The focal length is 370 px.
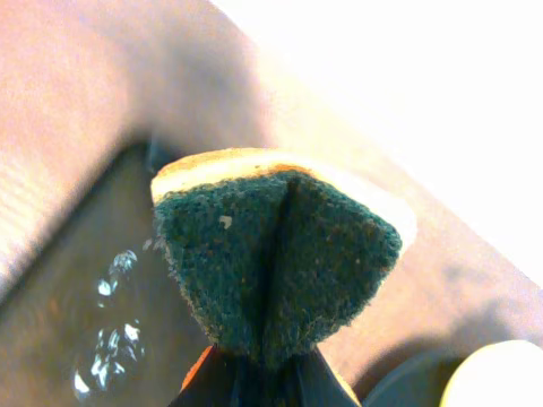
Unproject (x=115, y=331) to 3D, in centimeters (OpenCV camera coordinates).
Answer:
(-13.0, 10.7, 30.2)

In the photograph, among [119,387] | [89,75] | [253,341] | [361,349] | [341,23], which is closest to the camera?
[253,341]

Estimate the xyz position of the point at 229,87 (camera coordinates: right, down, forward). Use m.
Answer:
(-0.047, -0.128, 0.403)

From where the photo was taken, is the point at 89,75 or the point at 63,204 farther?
the point at 89,75

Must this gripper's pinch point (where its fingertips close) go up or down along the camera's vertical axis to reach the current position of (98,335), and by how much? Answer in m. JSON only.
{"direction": "down", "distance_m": 0.074}

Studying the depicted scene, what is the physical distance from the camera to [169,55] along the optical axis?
0.379 meters

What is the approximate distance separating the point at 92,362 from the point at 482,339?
48.8 centimetres

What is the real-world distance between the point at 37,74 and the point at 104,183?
11.3 centimetres

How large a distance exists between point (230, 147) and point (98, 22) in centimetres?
17.6

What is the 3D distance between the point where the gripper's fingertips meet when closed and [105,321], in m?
0.254

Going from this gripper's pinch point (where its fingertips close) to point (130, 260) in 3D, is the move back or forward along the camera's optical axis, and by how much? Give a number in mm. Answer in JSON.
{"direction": "forward", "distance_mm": 224}

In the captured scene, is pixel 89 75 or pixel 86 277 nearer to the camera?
pixel 86 277

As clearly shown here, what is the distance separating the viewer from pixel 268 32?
1.389 feet

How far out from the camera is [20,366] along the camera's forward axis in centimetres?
26.9

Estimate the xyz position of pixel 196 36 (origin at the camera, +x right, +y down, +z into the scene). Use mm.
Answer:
(-82, -182, 398)

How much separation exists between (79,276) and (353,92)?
13.85 inches

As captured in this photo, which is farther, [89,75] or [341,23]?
[341,23]

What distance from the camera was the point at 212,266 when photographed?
0.243 feet

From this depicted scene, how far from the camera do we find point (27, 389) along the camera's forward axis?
26.8cm

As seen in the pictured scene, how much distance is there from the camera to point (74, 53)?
13.23 inches

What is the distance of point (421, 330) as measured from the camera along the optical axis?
460 mm

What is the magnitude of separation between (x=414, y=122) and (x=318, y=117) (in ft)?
0.371

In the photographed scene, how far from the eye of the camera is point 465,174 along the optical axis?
47.0 cm

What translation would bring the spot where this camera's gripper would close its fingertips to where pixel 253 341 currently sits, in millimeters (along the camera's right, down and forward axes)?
(-1, -6, -20)

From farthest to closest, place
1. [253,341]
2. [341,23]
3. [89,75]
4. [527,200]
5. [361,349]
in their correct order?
1. [527,200]
2. [361,349]
3. [341,23]
4. [89,75]
5. [253,341]

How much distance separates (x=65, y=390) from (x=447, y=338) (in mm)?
436

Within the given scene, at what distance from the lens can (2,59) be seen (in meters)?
0.308
